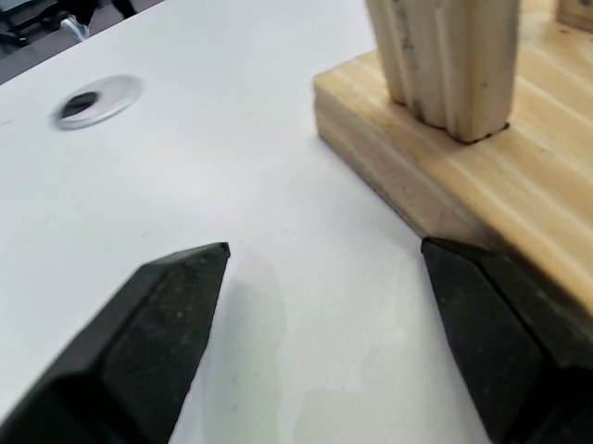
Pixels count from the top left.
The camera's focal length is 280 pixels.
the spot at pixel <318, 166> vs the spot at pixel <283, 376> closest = The spot at pixel <283, 376>
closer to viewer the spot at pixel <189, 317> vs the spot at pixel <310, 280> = The spot at pixel <189, 317>
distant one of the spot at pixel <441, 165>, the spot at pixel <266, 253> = The spot at pixel <266, 253>
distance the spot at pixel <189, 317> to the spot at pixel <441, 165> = 87 mm
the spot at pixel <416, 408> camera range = 77 mm
